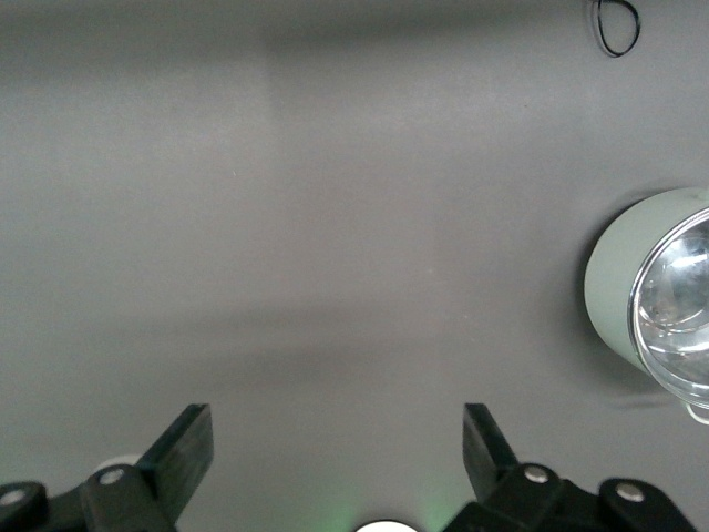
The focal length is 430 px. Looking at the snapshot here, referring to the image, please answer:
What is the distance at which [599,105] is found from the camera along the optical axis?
0.553 metres

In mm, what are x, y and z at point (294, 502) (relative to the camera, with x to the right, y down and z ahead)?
(-106, 392, 710)

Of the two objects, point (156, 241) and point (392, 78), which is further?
point (156, 241)

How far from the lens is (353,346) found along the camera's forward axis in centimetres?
64.4

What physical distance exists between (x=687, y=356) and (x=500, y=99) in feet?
1.323

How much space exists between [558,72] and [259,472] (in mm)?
740

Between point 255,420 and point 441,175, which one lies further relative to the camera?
point 255,420

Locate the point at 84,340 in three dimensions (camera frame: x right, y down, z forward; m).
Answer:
(-0.430, 0.115, 0.669)

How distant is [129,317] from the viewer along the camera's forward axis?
65.6 centimetres

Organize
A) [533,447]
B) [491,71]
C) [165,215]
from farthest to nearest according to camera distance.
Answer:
[533,447] → [165,215] → [491,71]

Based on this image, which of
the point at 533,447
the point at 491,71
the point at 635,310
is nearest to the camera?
the point at 635,310

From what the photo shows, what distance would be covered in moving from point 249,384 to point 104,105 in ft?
1.486

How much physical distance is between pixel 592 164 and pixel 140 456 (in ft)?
2.706

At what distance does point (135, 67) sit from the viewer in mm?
577

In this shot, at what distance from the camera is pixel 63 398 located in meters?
0.694

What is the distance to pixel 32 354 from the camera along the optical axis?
0.680 m

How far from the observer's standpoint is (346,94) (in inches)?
22.41

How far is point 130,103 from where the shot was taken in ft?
1.930

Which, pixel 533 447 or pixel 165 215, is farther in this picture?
pixel 533 447

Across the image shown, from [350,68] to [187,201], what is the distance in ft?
0.959

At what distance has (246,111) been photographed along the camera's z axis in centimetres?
58.1

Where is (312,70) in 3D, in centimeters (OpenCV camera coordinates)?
(-5.9, -26.1, 56.5)
